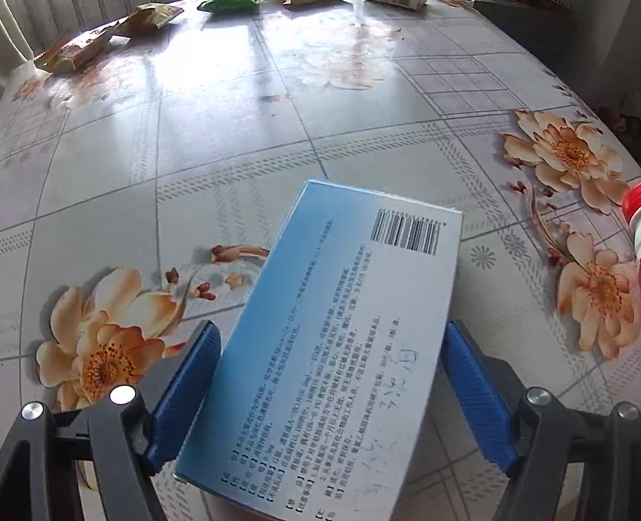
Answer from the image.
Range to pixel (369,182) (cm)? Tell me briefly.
Maybe 19.0 centimeters.
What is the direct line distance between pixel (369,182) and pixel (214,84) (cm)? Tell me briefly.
The distance is about 15.8 centimeters.
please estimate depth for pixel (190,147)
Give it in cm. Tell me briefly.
Maybe 20.4 centimeters.
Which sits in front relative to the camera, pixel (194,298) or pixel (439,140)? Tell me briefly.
Closer: pixel (194,298)
